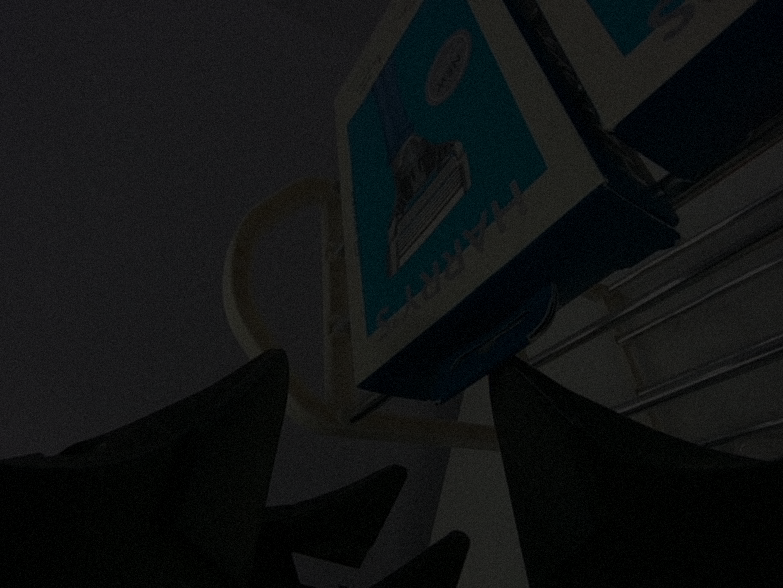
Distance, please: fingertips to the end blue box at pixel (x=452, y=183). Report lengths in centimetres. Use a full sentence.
The straight-line distance between the gripper tips and the end blue box at pixel (x=452, y=183) is 5.9 centimetres.
